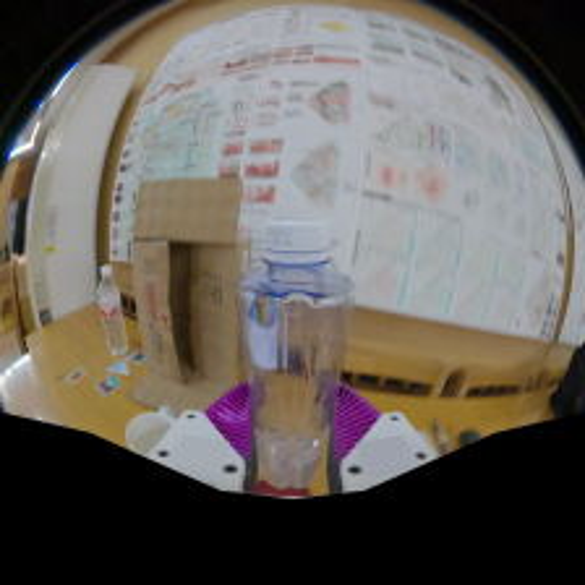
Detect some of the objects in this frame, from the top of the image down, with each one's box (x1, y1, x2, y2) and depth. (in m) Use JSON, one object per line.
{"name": "cardboard box", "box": [131, 178, 251, 413], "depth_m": 0.405}
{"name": "small water bottle", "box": [97, 266, 128, 355], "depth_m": 0.401}
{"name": "small picture card", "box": [125, 350, 146, 363], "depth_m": 0.470}
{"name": "small picture card", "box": [107, 360, 131, 376], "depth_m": 0.408}
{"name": "white cup", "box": [125, 407, 175, 454], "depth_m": 0.202}

